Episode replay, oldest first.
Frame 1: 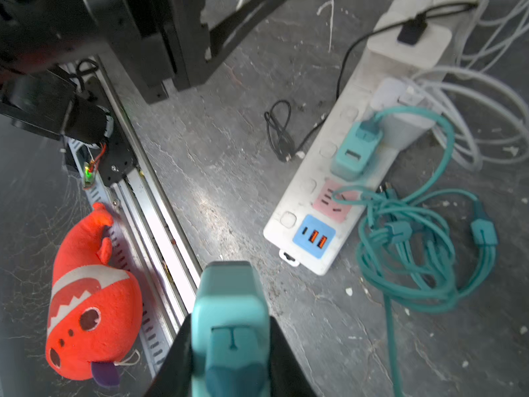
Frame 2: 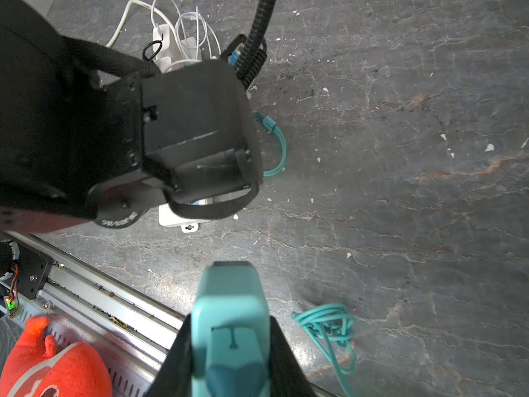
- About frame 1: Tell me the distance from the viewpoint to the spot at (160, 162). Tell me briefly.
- Roughly 33.2cm.
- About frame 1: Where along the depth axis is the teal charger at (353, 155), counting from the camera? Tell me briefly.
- 21.0cm or so.
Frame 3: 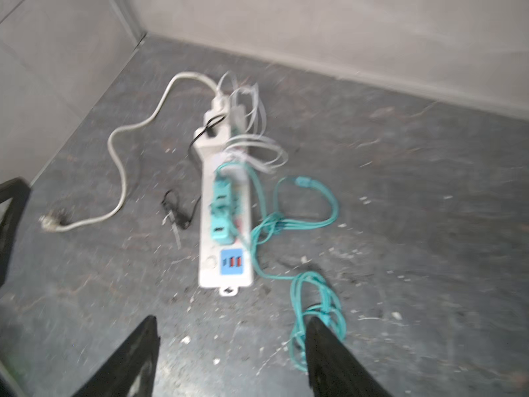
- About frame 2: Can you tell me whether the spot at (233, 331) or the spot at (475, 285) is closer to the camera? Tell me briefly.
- It's the spot at (233, 331).
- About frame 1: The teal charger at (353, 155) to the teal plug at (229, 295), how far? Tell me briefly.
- 17.6cm or so.
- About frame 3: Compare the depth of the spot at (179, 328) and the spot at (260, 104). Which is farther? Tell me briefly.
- Farther: the spot at (260, 104)
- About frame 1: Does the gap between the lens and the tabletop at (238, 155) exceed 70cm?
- No.
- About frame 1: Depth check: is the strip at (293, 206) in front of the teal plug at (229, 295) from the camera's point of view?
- No.
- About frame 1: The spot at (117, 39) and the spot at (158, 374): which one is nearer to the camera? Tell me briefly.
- The spot at (158, 374) is nearer.
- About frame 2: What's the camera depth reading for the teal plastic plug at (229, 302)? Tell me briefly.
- It's 7.2cm away.
